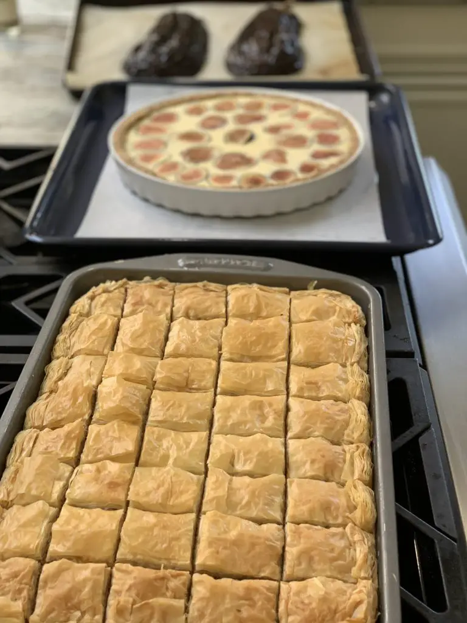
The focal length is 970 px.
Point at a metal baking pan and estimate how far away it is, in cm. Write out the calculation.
Pixel: (93, 156)
Endpoints: (43, 184), (422, 178)
Size in pixels = sqrt((422 - 43)^2 + (184 - 178)^2) = 379 px
True size: about 40.4 cm
Depth = focal length * true size / size in pixels = 970 * 40.4 / 379 = 103.4 cm
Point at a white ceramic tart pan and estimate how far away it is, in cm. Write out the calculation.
Pixel: (237, 152)
Endpoints: (110, 152), (362, 148)
Size in pixels = sqrt((362 - 110)^2 + (152 - 148)^2) = 252 px
True size: about 26.7 cm
Depth = focal length * true size / size in pixels = 970 * 26.7 / 252 = 102.8 cm
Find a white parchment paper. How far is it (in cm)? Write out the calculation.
Pixel: (292, 226)
Endpoints: (90, 204), (377, 193)
Size in pixels = sqrt((377 - 90)^2 + (204 - 193)^2) = 287 px
True size: about 29.0 cm
Depth = focal length * true size / size in pixels = 970 * 29.0 / 287 = 98.0 cm
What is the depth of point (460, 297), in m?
0.890
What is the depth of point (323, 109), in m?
1.099
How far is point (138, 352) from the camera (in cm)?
81.5
